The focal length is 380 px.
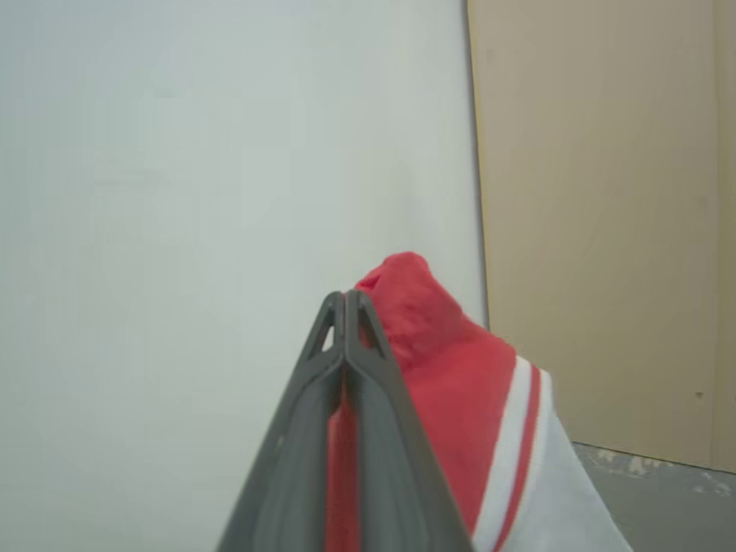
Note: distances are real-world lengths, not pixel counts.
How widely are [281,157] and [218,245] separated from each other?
0.634ft

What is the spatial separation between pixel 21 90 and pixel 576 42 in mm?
1036

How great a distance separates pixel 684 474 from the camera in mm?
973

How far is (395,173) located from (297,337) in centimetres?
46.1

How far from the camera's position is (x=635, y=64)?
2.650 feet

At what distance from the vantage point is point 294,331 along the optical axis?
24.54 inches

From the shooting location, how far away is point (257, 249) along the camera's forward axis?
57.2 cm

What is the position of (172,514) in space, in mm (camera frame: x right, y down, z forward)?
(-256, 314, 447)

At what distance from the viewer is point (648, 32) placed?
0.790 meters

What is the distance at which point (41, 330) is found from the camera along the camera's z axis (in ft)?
1.159

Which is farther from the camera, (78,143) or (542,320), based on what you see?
(542,320)

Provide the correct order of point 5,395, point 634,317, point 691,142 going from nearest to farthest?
point 5,395 < point 691,142 < point 634,317

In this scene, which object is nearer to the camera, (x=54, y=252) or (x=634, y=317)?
(x=54, y=252)

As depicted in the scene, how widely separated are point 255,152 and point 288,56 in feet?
0.628

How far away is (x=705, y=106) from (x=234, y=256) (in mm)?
915

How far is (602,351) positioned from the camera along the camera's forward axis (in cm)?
107.5

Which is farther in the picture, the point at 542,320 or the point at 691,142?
the point at 542,320

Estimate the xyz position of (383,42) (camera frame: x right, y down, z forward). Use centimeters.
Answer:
(3.6, -52.0, 84.1)

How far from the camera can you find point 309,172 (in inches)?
26.14

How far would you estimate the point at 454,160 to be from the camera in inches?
43.98

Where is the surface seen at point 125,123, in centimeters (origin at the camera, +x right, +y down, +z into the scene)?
(-29.1, -18.4, 42.7)

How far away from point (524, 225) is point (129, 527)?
3.460ft

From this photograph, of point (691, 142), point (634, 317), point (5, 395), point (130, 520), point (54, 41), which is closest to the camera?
point (5, 395)
